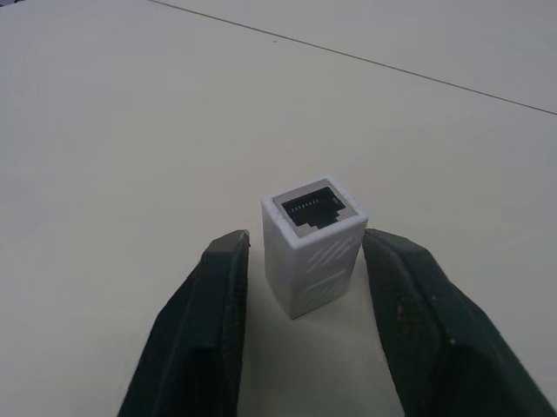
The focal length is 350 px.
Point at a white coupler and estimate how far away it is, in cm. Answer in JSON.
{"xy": [312, 248], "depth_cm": 7.7}
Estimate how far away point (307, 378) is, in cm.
8.5
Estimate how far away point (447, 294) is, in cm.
6.4
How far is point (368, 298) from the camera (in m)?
0.101
